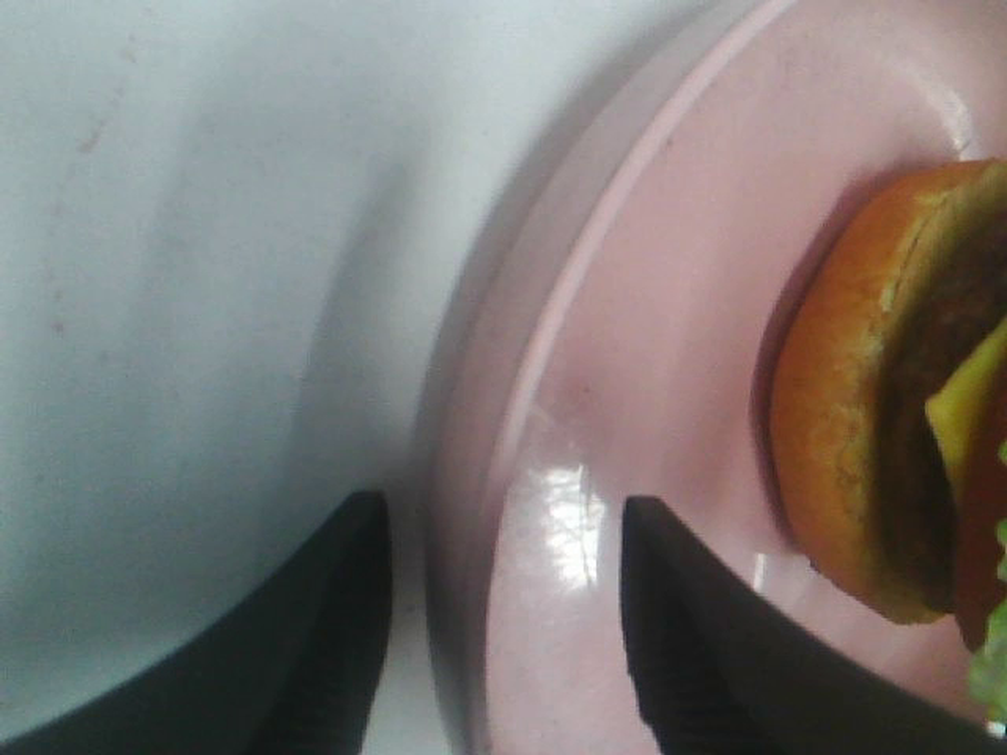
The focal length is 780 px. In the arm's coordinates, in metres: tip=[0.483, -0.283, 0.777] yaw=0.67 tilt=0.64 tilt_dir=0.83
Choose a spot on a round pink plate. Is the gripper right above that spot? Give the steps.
Round pink plate: pixel (663, 301)
Spot straight below the gripper: (455, 517)
Gap right in the picture ≈ 0.048 m
Gap up in the picture ≈ 0.031 m
Picture right, in the arm's axes = (cos(yaw), sin(yaw)) = (cos(0.67), sin(0.67)) = (0.784, 0.621)
Picture up, in the arm's axes = (-sin(yaw), cos(yaw)) = (-0.621, 0.784)
Move = gap right * picture right + gap up * picture up = 0.048 * (0.784, 0.621) + 0.031 * (-0.621, 0.784) = (0.018, 0.054) m
Goal = tip + move = (0.483, -0.283) + (0.018, 0.054) = (0.501, -0.229) m
Distance to move = sqrt(0.018^2 + 0.054^2) = 0.057 m
Lined up (within 0.02 m)? 0.057 >= 0.02, so no
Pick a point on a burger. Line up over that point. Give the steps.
Burger: pixel (881, 423)
Spot straight below the gripper: (455, 517)
Gap right in the picture ≈ 0.077 m
Gap up in the picture ≈ 0.009 m
Picture right, in the arm's axes = (cos(yaw), sin(yaw)) = (cos(0.67), sin(0.67)) = (0.784, 0.621)
Picture up, in the arm's axes = (-sin(yaw), cos(yaw)) = (-0.621, 0.784)
Move = gap right * picture right + gap up * picture up = 0.077 * (0.784, 0.621) + 0.009 * (-0.621, 0.784) = (0.055, 0.055) m
Goal = tip + move = (0.483, -0.283) + (0.055, 0.055) = (0.538, -0.228) m
Distance to move = sqrt(0.055^2 + 0.055^2) = 0.078 m
Lined up before the move (within 0.02 m)? 0.078 >= 0.02, so no
